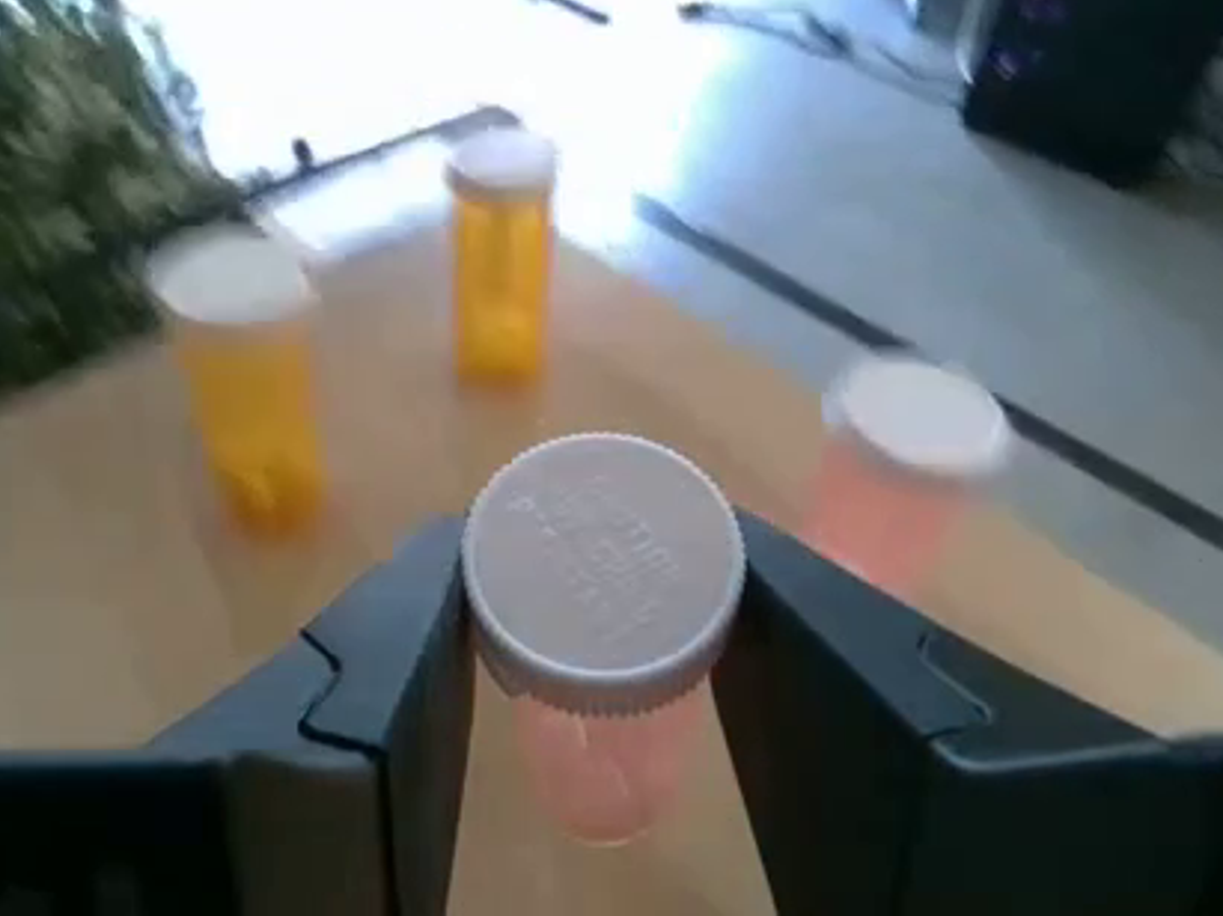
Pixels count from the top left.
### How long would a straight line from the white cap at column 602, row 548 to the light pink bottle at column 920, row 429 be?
About 8.5 centimetres

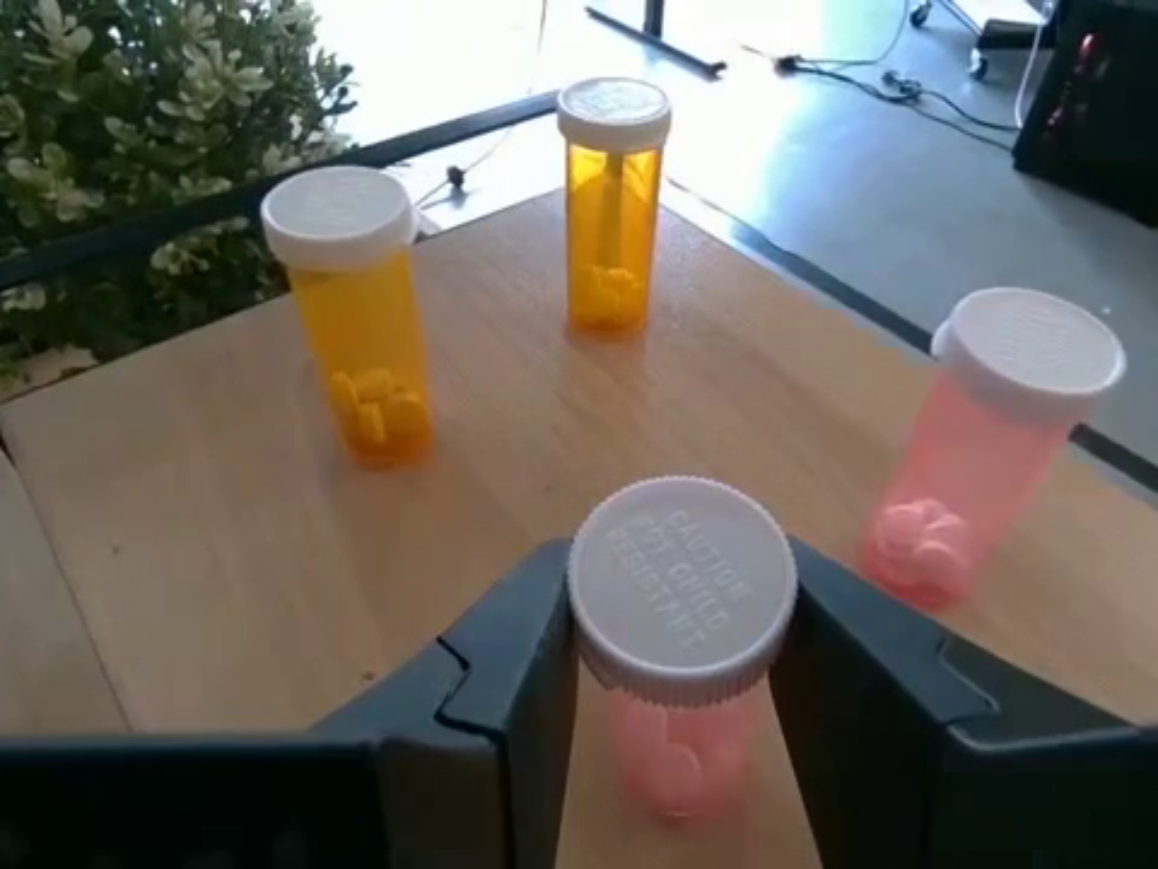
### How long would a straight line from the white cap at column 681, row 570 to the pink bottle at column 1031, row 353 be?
About 7.0 centimetres

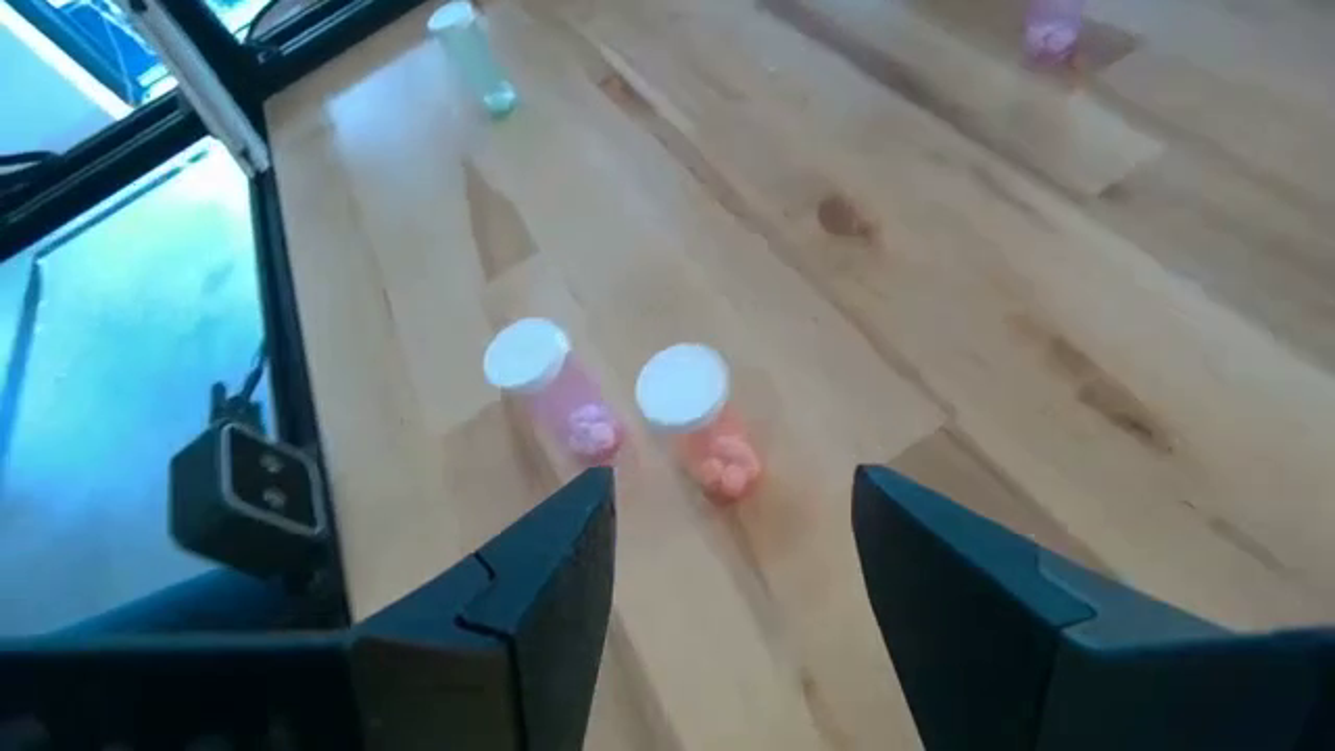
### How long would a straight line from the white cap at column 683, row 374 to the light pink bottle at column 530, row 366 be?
About 5.2 centimetres

